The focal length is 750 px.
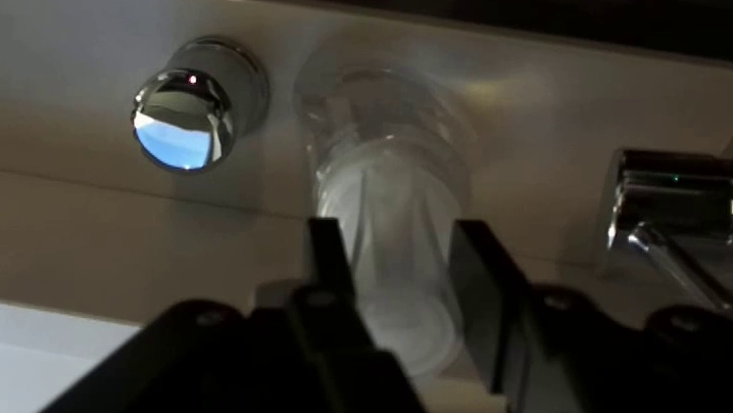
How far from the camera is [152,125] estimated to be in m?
0.268

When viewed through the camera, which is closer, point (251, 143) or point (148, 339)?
point (148, 339)

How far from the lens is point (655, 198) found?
0.873 ft

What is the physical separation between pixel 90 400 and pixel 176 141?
18.5 centimetres

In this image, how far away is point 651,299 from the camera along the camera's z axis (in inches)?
13.59

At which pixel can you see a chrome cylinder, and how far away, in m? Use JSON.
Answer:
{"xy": [202, 107], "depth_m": 0.266}

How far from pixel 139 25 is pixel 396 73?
11.2 centimetres

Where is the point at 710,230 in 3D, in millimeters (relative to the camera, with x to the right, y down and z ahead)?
(113, 8, 270)

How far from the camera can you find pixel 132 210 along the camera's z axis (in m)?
0.327

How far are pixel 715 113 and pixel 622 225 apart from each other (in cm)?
10.6

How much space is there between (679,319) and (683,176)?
0.502 feet

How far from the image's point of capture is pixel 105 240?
0.299m

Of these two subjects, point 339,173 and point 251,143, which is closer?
point 339,173

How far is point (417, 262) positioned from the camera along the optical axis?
0.595 feet

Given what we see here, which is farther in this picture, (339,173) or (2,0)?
(2,0)

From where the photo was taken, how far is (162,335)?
0.368 feet

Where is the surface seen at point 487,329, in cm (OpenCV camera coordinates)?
(2.3, 2.4, 15.0)

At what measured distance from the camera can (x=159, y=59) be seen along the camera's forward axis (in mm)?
317

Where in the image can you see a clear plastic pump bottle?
[390,216]
